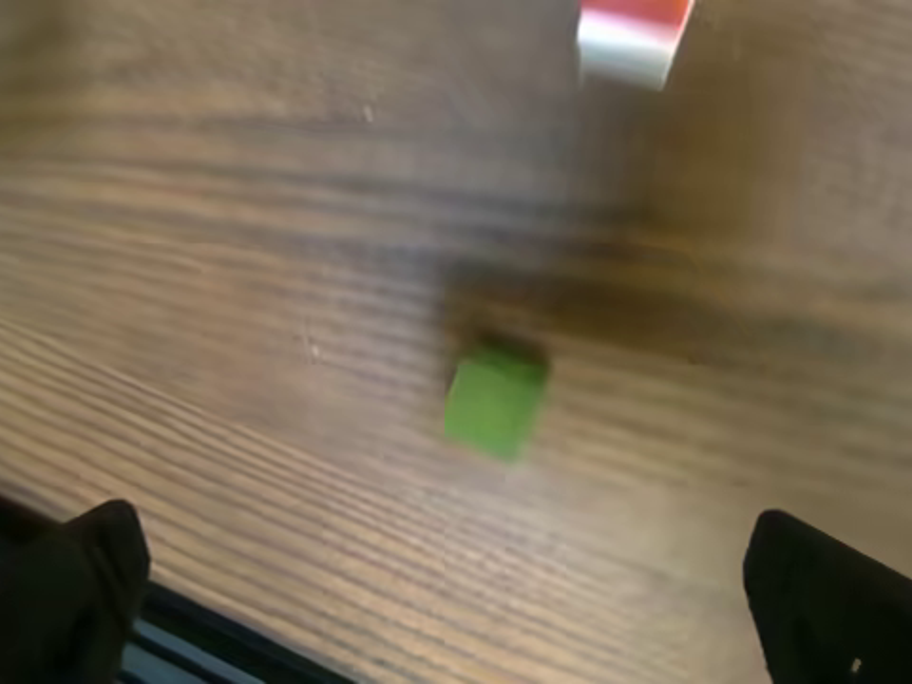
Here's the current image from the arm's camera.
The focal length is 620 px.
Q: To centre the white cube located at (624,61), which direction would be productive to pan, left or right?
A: right
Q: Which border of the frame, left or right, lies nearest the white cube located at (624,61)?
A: right
